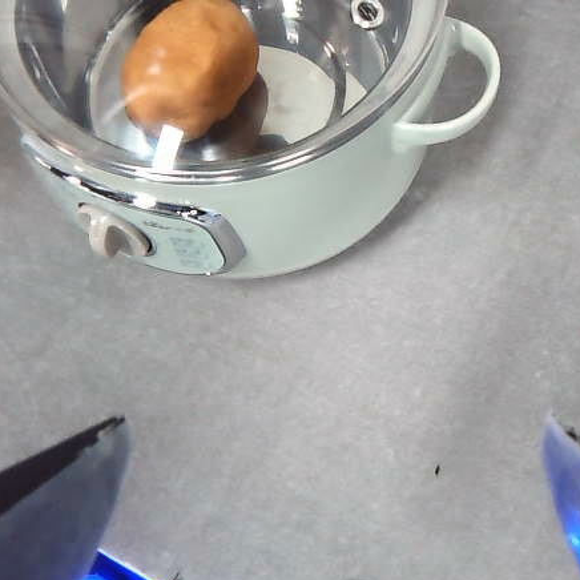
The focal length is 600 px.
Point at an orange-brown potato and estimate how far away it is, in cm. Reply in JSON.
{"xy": [192, 63], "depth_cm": 32.0}
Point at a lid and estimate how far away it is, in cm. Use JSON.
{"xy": [335, 59], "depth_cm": 41.4}
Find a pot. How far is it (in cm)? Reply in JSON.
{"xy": [315, 153], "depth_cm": 27.3}
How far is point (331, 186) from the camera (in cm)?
29.9
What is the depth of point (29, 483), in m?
0.080
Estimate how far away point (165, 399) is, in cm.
37.6
